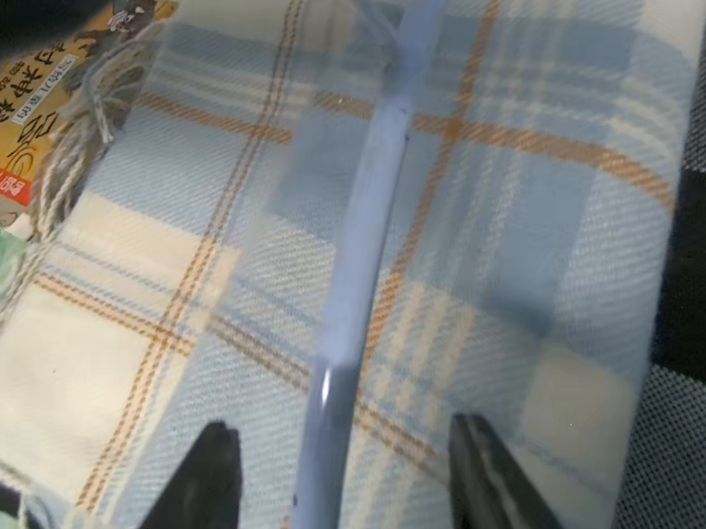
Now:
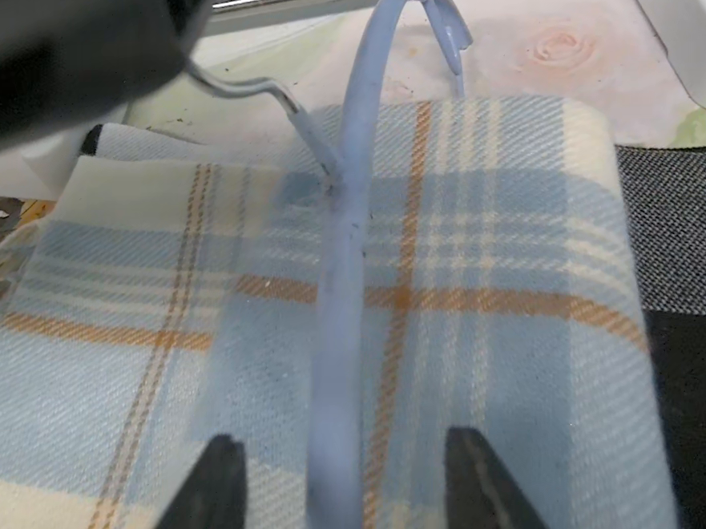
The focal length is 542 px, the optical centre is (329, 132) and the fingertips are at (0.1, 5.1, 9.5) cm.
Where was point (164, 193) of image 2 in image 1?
[264, 10]
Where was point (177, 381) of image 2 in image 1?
[264, 165]
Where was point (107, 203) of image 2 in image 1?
[218, 13]
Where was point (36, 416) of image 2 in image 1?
[161, 172]
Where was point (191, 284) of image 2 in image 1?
[282, 90]
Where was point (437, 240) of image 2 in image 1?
[494, 81]
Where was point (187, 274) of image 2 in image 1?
[280, 81]
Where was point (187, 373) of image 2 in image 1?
[273, 161]
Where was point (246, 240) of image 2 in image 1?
[329, 59]
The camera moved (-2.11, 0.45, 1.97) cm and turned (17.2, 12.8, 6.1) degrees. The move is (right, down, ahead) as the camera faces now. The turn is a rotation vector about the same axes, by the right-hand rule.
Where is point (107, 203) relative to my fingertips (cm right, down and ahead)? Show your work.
Same point in image 1: (218, 13)
Lens distortion: small
Corrected for the turn = (218, 13) rotated by (-17.2, -12.8, -6.1) degrees = (82, 195)
Disparity in x = 82 - 107 = -25 px
Pixels from centre = 82 - 329 = -247 px
Depth = (focal length * move right - pixels from centre * move ahead) / disparity = (542 * (-2.11) - (-247) * 1.97) / (-25) = (-1143.62 - (-486.59)) / (-25) = -657.03 / (-25) = 26.3 cm
Right of the camera ≈ -10.8 cm
Down from the camera ≈ 3.2 cm
From the fingertips = (right, down, depth) - fingertips = (-10.8, 3.2, 26.3) - (0.1, 5.1, 9.5) = (-10.9, -1.9, 16.8) cm
Between the fingers? no
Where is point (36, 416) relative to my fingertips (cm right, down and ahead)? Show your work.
Same point in image 1: (161, 172)
Lens distortion: small, but non-square pixels can throw off triangulation
Depth ≈ 21.5 cm
Right of the camera ≈ -11.7 cm
Down from the camera ≈ 10.5 cm
From the fingertips = (right, down, depth) - fingertips = (-11.7, 10.5, 21.5) - (0.1, 5.1, 9.5) = (-11.8, 5.4, 12.0) cm
Between the fingers? no
